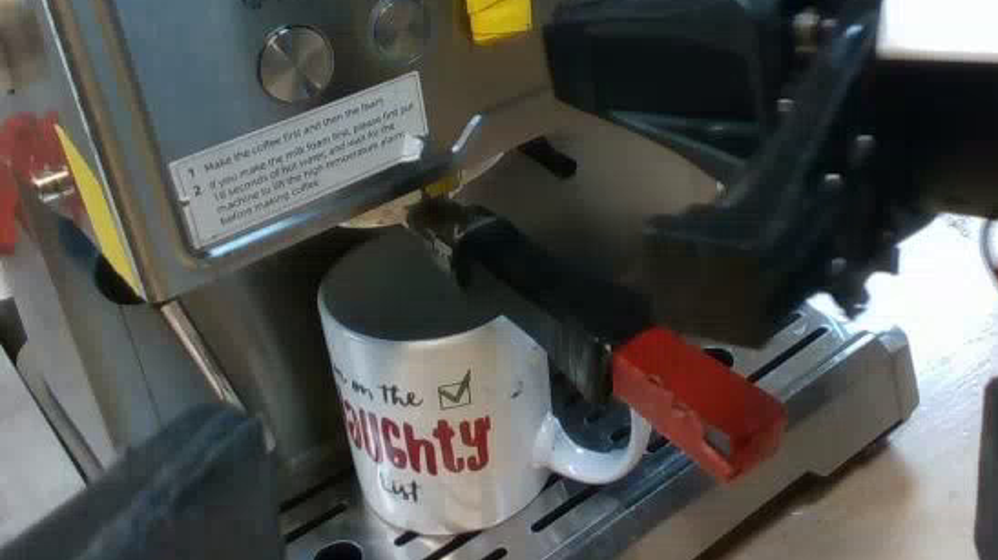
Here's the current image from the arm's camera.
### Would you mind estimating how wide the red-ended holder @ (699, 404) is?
The red-ended holder @ (699, 404): about 2.5 cm.

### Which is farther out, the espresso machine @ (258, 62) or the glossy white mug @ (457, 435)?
That's the glossy white mug.

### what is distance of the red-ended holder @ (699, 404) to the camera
The red-ended holder @ (699, 404) sits about 28.6 cm away.

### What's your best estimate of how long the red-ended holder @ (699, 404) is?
4.9 cm end to end.

